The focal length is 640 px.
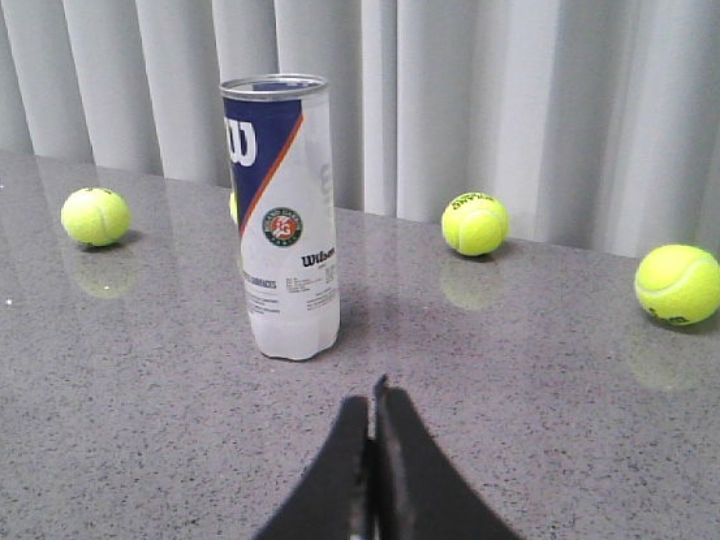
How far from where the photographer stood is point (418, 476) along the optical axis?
8.4cm

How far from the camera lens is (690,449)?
40.6cm

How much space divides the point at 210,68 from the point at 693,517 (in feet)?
2.512

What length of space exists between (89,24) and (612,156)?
744 mm

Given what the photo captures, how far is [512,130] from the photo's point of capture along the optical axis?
0.696 metres

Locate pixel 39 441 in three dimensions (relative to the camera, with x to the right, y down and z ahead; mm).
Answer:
(-212, 114, 430)

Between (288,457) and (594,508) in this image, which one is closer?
(594,508)

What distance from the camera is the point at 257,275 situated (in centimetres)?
47.2

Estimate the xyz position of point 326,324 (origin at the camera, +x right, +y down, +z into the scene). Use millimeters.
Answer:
(-26, 43, 502)

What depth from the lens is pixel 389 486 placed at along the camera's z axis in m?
0.086

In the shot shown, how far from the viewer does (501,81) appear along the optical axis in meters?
0.685

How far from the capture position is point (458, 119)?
0.728m

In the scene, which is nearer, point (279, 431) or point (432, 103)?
point (279, 431)

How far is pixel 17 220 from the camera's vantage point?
823 mm

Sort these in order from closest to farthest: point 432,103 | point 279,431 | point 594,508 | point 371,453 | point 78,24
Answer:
point 371,453 < point 594,508 < point 279,431 < point 432,103 < point 78,24

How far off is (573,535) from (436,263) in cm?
35.8

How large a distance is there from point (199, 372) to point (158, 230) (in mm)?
329

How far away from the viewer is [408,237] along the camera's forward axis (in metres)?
0.741

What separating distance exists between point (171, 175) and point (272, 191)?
0.584 metres

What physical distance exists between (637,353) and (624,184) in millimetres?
238

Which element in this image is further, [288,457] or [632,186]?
[632,186]

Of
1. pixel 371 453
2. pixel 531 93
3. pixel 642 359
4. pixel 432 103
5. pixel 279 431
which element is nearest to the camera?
pixel 371 453

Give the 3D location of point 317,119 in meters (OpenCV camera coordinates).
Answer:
(-0.029, -0.102, 0.431)
